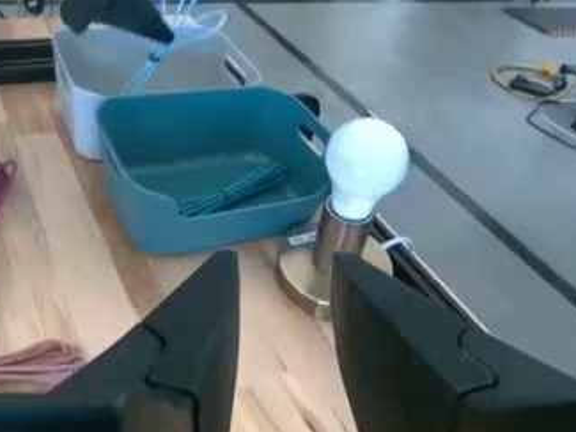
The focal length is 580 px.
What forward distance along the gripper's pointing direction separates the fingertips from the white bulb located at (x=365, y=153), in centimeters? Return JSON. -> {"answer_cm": 28.1}
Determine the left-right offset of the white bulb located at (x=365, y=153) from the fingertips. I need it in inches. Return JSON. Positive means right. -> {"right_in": 3.2}
